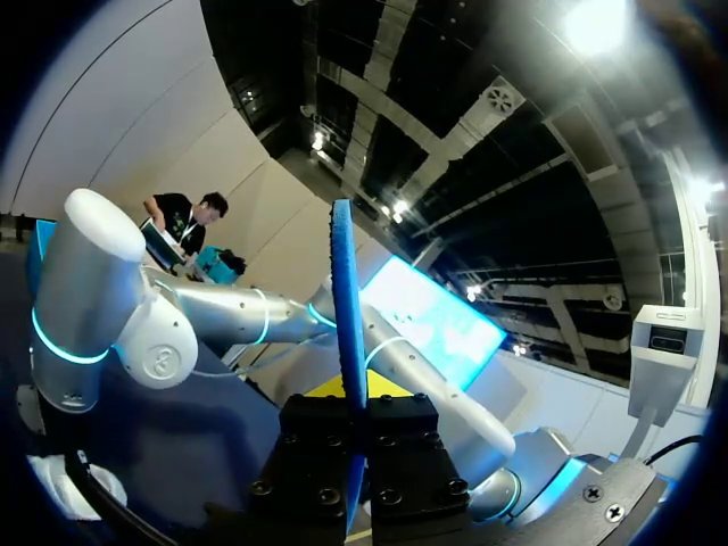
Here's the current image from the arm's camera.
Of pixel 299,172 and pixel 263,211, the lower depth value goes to pixel 263,211.
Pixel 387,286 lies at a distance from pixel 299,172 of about 21.4 ft.
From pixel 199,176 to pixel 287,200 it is 3.3 ft.
